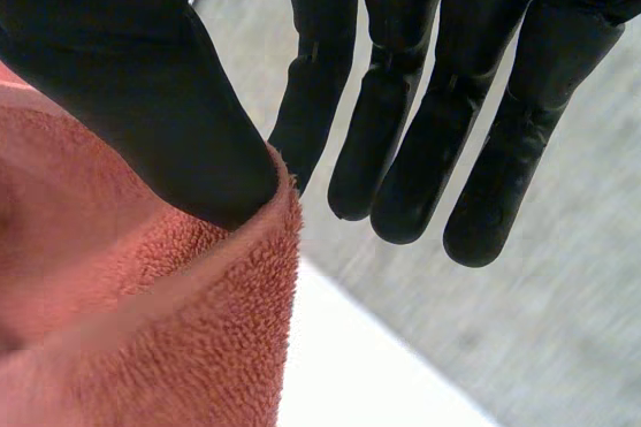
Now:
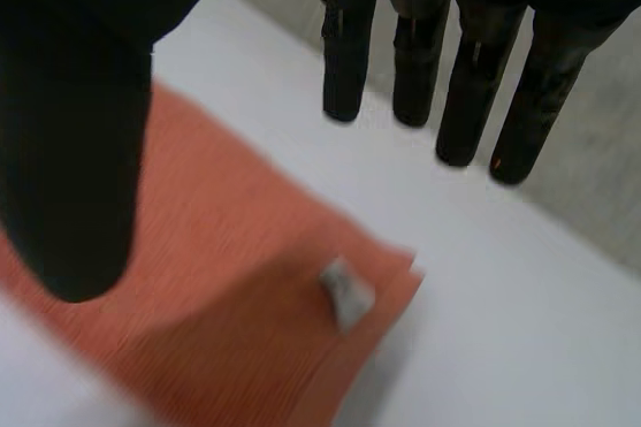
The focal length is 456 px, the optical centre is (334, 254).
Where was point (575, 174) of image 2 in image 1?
out of view
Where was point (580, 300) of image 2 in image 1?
out of view
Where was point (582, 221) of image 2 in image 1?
out of view
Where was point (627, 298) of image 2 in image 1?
out of view
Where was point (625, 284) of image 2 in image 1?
out of view
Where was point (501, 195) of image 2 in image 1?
out of view
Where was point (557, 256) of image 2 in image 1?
out of view
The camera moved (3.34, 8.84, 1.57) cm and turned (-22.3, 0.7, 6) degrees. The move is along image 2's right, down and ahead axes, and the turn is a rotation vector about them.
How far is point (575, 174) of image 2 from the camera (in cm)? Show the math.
Match in image 1: out of view, so can't triangulate
Depth by eye ~ 58.0 cm
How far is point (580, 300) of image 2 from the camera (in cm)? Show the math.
Match in image 1: out of view, so can't triangulate
Depth by eye ~ 48.1 cm
